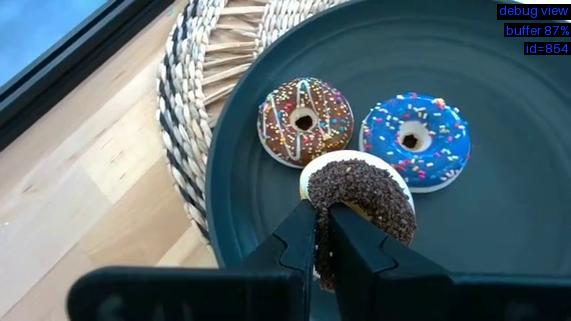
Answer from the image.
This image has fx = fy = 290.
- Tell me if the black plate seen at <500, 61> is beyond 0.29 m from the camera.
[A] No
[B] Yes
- [A] No
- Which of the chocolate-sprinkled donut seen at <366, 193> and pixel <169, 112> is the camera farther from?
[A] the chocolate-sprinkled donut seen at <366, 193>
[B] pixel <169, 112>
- [B] pixel <169, 112>
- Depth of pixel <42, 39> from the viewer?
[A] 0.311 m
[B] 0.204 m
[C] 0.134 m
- [B] 0.204 m
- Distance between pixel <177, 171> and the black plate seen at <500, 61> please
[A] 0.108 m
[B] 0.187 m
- [B] 0.187 m
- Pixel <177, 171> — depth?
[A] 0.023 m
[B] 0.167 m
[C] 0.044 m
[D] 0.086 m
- [B] 0.167 m
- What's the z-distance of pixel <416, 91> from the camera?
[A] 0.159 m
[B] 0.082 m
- [A] 0.159 m
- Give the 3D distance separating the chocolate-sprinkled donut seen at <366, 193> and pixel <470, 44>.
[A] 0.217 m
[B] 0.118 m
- [B] 0.118 m
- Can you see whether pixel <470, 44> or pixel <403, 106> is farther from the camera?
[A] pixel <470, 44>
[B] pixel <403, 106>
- [A] pixel <470, 44>
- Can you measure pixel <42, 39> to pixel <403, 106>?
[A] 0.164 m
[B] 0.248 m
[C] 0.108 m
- [B] 0.248 m
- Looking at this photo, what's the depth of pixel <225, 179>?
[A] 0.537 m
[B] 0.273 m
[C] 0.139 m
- [C] 0.139 m
